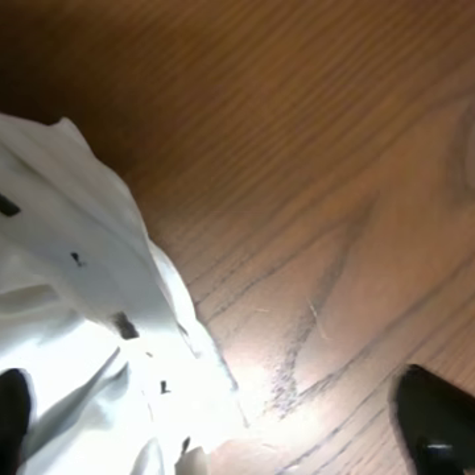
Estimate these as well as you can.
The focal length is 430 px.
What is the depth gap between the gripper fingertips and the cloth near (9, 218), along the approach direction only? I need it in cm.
That'd be 6.6 cm.
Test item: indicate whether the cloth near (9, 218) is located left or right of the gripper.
Left, that's it.
